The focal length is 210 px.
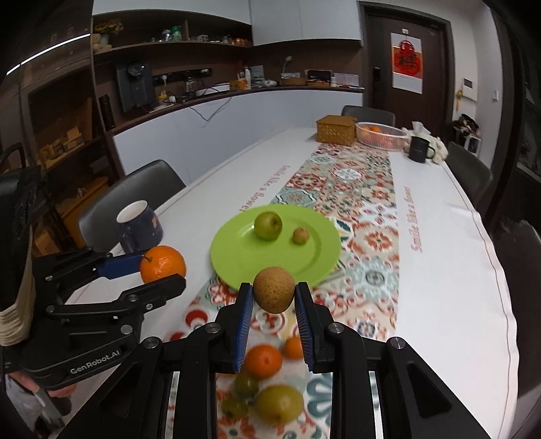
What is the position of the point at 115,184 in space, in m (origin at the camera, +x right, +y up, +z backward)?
(-0.455, 0.140, -0.464)

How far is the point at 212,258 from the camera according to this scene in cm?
32.8

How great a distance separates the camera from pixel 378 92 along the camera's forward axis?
161.2 centimetres

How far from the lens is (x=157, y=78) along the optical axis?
1.031 metres

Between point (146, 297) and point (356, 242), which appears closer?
point (146, 297)

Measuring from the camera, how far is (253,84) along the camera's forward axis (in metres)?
1.700

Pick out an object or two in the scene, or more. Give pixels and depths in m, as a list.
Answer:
- brown fruit (274, 289): 0.108 m

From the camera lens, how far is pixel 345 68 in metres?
1.465

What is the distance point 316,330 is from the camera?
0.243 ft

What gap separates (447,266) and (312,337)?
0.376 m

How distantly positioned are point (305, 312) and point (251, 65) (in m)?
2.570

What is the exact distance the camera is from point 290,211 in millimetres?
413

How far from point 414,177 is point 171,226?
0.721 m

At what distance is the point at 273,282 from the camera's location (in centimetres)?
10.9

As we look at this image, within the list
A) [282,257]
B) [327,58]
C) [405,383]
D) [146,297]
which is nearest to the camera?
[405,383]

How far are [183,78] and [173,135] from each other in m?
0.756

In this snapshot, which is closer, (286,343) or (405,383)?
(405,383)

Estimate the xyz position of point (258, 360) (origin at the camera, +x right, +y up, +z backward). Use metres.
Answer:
(-0.015, -0.134, -0.190)
